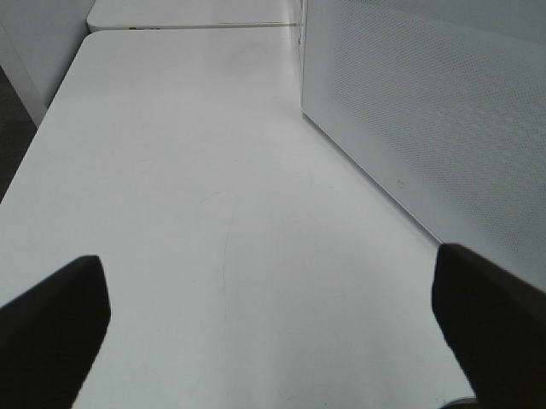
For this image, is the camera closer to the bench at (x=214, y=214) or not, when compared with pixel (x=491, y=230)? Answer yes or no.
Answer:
no
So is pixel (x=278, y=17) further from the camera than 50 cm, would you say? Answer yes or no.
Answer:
yes
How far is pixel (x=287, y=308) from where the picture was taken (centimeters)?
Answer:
37.9 cm
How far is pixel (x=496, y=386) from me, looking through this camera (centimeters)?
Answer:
9.5 cm
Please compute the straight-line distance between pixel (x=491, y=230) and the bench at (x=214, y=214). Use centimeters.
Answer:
26.1 cm
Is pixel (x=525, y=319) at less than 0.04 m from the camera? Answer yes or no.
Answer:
no
